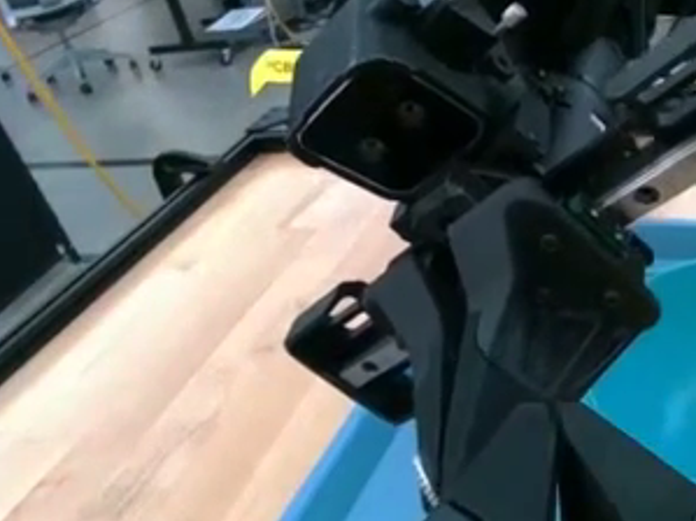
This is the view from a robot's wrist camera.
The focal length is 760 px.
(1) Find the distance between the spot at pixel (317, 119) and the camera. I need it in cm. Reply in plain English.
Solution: From the lens, the spot at pixel (317, 119) is about 22.3cm away.
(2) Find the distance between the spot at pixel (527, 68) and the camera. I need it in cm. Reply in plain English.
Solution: From the lens, the spot at pixel (527, 68) is about 25.7cm away.
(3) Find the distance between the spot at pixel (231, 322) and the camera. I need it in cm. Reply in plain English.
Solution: From the lens, the spot at pixel (231, 322) is about 59.3cm away.
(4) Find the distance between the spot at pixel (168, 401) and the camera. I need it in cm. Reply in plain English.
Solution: From the lens, the spot at pixel (168, 401) is about 53.1cm away.
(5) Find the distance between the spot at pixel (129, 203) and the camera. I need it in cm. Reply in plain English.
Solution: From the lens, the spot at pixel (129, 203) is about 324.4cm away.
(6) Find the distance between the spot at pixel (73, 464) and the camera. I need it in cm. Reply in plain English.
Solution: From the lens, the spot at pixel (73, 464) is about 50.2cm away.
